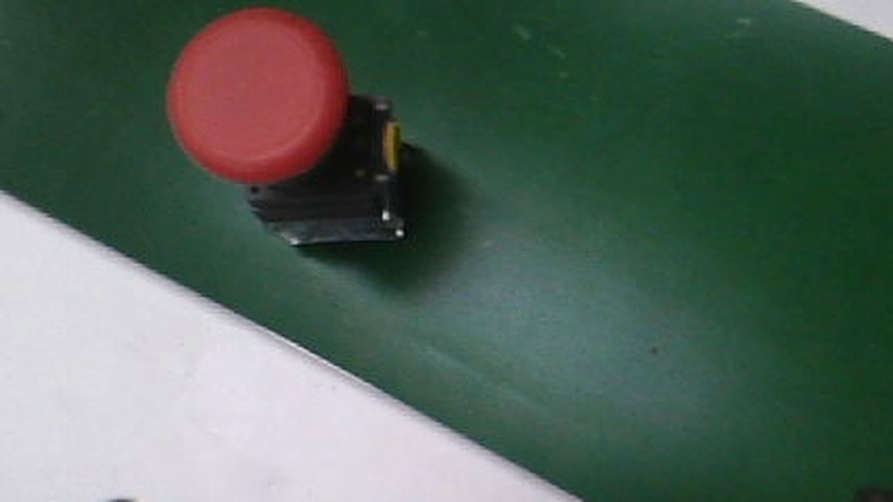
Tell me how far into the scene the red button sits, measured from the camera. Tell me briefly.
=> In camera coordinates, the red button has a depth of 8.3 in.
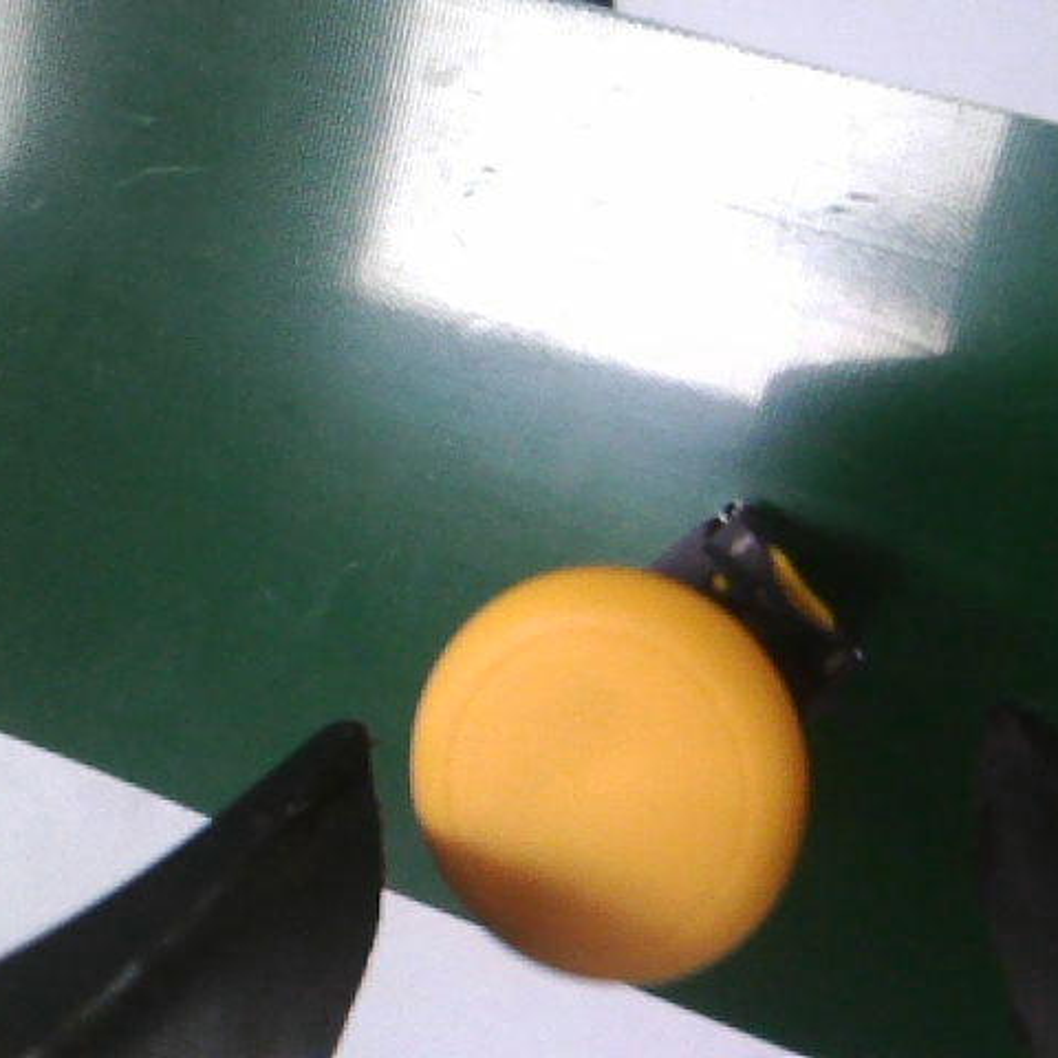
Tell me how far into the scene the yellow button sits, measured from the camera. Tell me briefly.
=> In camera coordinates, the yellow button has a depth of 3.8 in.
